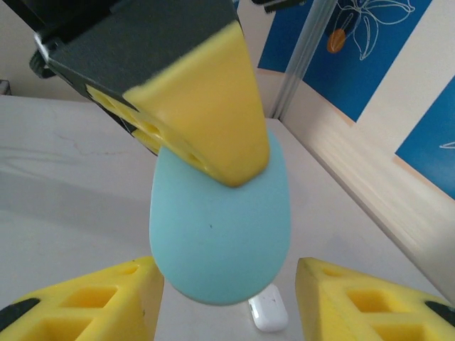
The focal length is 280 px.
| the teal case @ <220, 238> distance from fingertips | 2.1cm |
